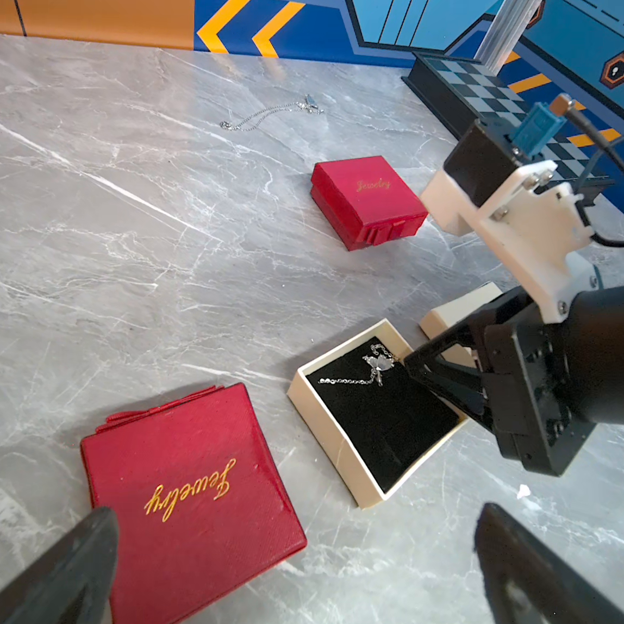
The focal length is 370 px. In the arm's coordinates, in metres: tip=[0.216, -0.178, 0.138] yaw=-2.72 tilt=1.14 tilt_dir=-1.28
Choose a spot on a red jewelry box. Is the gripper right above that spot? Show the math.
Red jewelry box: pixel (181, 469)
Going straight down, the gripper lands at: (244, 561)
Error right in the picture ≈ -0.034 m
Error up in the picture ≈ 0.035 m
Picture right, in the arm's axes = (cos(yaw), sin(yaw)) = (cos(-2.72), sin(-2.72)) = (-0.912, -0.409)
Picture up, in the arm's axes = (-sin(yaw), cos(yaw)) = (0.409, -0.912)
Move = error right × picture right + error up × picture up = -0.034 × (-0.912, -0.409) + 0.035 × (0.409, -0.912) = (0.045, -0.018) m
New position = tip + move = (0.216, -0.178) + (0.045, -0.018) = (0.261, -0.196) m
Length of the move = √(0.045² + (-0.018)²) = 0.048 m
Lined up (within 0.02 m)? 0.048 ≥ 0.02, so no
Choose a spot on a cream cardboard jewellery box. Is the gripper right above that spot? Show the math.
Cream cardboard jewellery box: pixel (377, 419)
Going straight down, the gripper lands at: (244, 561)
Error right in the picture ≈ 0.081 m
Error up in the picture ≈ 0.075 m
Picture right, in the arm's axes = (cos(yaw), sin(yaw)) = (cos(-2.72), sin(-2.72)) = (-0.912, -0.409)
Picture up, in the arm's axes = (-sin(yaw), cos(yaw)) = (0.409, -0.912)
Move = error right × picture right + error up × picture up = 0.081 × (-0.912, -0.409) + 0.075 × (0.409, -0.912) = (-0.043, -0.102) m
New position = tip + move = (0.216, -0.178) + (-0.043, -0.102) = (0.173, -0.280) m
Length of the move = √((-0.043)² + (-0.102)²) = 0.111 m
Lined up (within 0.02 m)? 0.111 ≥ 0.02, so no
